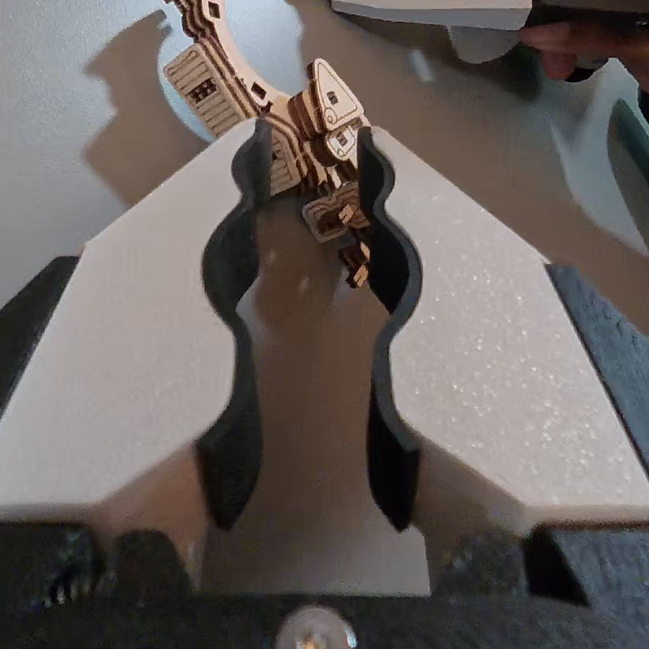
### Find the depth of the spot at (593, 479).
About 0.071 m.

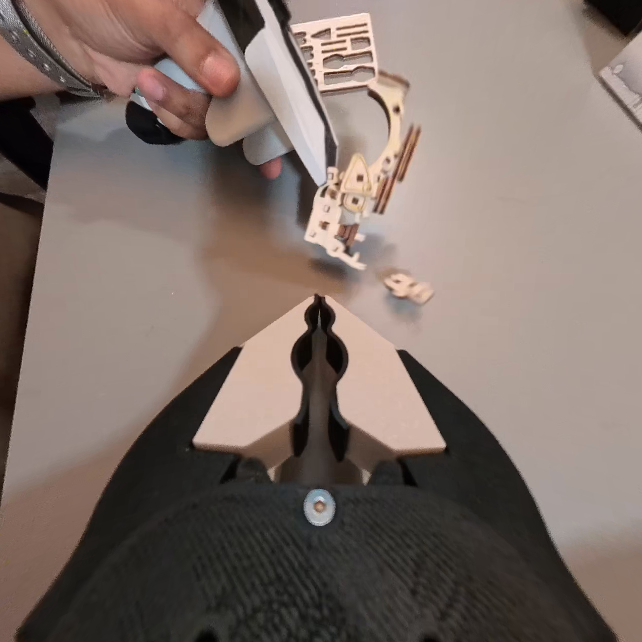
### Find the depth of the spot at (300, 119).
About 0.130 m.

